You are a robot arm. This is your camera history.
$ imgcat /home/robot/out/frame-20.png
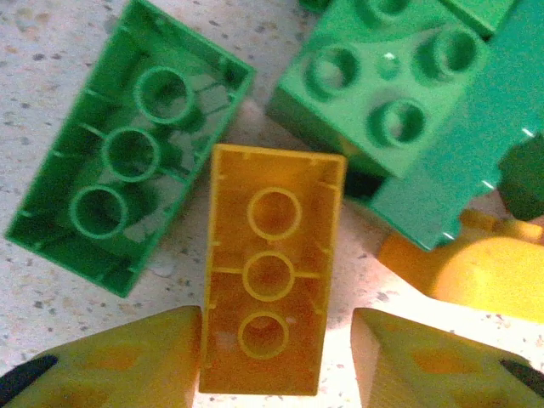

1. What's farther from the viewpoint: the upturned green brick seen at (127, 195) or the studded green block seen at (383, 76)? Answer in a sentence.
Between the upturned green brick seen at (127, 195) and the studded green block seen at (383, 76), the greater distance from the camera belongs to the upturned green brick.
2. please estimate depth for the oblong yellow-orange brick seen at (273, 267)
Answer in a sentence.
The depth of the oblong yellow-orange brick seen at (273, 267) is 8.1 centimeters.
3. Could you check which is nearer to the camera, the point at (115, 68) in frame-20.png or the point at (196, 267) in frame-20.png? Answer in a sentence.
Depth-wise, of the point at (115, 68) in frame-20.png and the point at (196, 267) in frame-20.png, the nearer is the point at (115, 68) in frame-20.png.
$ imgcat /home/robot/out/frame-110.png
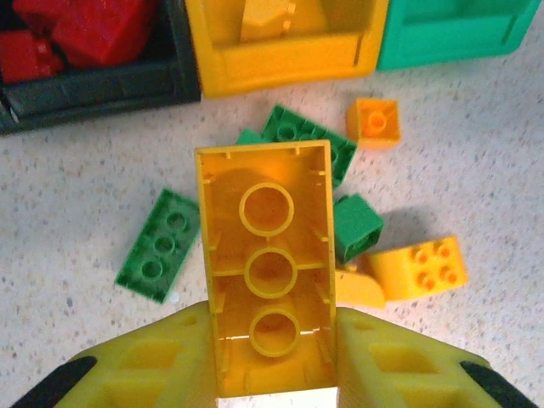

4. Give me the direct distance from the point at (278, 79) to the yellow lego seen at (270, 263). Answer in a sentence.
Measured in 3D, the distance from the point at (278, 79) to the yellow lego seen at (270, 263) is 16.2 centimeters.
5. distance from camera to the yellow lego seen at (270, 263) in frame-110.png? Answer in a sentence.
The distance between the camera and the yellow lego seen at (270, 263) in frame-110.png comes out to 8.3 centimeters.
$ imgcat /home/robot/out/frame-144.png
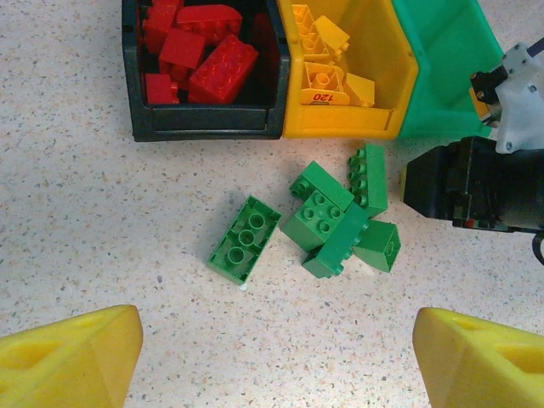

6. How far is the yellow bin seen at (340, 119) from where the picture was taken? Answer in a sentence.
Relative to the camera, the yellow bin seen at (340, 119) sits at a depth of 29.7 centimeters.
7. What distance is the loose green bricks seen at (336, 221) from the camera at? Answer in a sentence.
Seen from the camera, the loose green bricks seen at (336, 221) lie at a depth of 26.2 centimeters.
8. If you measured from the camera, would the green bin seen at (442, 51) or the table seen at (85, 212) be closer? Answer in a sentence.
Of the green bin seen at (442, 51) and the table seen at (85, 212), the shallower in depth is the table.
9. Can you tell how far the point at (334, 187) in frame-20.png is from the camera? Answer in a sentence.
As far as I can tell, the point at (334, 187) in frame-20.png is 7.2 centimeters from the camera.
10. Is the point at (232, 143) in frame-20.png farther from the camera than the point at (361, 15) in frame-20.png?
yes
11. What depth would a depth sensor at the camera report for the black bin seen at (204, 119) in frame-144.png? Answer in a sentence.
The black bin seen at (204, 119) in frame-144.png lies at roughly 26.1 centimeters from the camera.
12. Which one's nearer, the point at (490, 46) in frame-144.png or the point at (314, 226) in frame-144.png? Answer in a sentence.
Comparing the point at (490, 46) in frame-144.png with the point at (314, 226) in frame-144.png, the nearer to the camera is the point at (314, 226) in frame-144.png.
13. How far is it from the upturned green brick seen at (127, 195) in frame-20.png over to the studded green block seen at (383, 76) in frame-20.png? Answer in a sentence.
Measured point to point, the upturned green brick seen at (127, 195) in frame-20.png and the studded green block seen at (383, 76) in frame-20.png are 6.6 centimeters apart.
